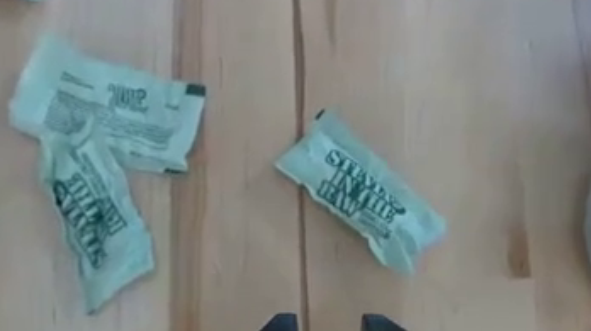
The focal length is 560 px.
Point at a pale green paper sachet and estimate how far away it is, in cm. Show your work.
Position in the image: (75, 89)
Opposite edges: (21, 79), (195, 137)
Apparent span = √((195 - 21)² + (137 - 79)²) = 183 px
Real span ≈ 5.8 cm
Distance from the camera = focal length · real span / apparent span = 560 · 5.8 / 183 = 17.7 cm
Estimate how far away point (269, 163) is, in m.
0.193
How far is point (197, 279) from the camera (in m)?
0.181
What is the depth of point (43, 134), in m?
0.176
